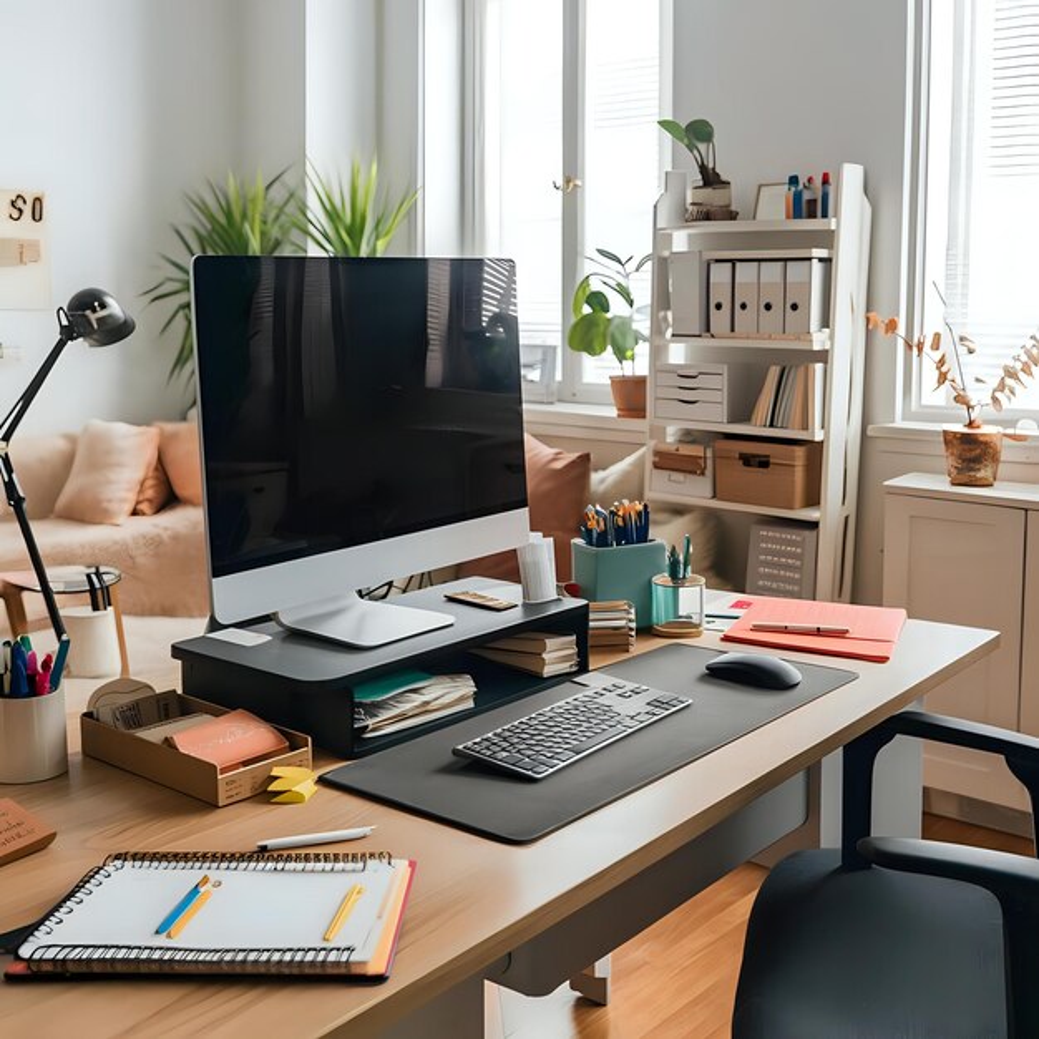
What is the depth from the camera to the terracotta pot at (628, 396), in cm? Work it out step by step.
Opposite edges: (628, 374), (628, 418)
True size across the line of sight ≈ 14.2 cm
Size in pixels = 418 - 374 = 44 px
Focal length ≈ 1280 px
Depth = focal length × true size / size in pixels = 1280 × 14.2 / 44 = 413.1 cm
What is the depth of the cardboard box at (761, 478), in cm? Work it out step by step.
Opposite edges: (713, 471), (821, 476)
True size across the line of sight ≈ 30.2 cm
Size in pixels = √((821 - 713)² + (476 - 471)²) = 108 px
Depth = focal length × true size / size in pixels = 1280 × 30.2 / 108 = 357.9 cm
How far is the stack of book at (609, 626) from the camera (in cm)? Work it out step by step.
Opposite edges: (613, 600), (613, 650)
True size across the line of sight ≈ 7.7 cm
Size in pixels = 650 - 600 = 50 px
Depth = focal length × true size / size in pixels = 1280 × 7.7 / 50 = 197.1 cm
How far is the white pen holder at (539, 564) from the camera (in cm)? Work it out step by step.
Opposite edges: (534, 533), (539, 604)
True size across the line of sight ≈ 10.3 cm
Size in pixels = √((539 - 534)² + (604 - 533)²) = 71 px
Depth = focal length × true size / size in pixels = 1280 × 10.3 / 71 = 185.7 cm
